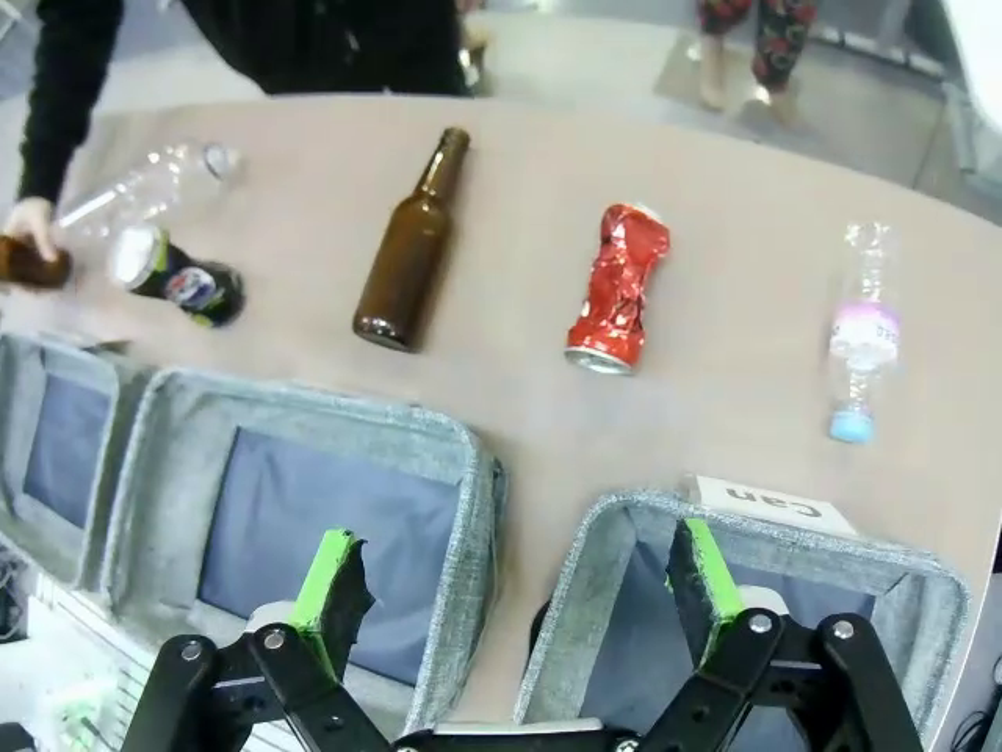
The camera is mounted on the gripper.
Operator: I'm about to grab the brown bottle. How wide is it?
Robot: 52 mm
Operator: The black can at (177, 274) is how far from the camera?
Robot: 420 mm
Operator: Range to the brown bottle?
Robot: 426 mm
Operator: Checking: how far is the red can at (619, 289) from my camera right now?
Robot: 393 mm
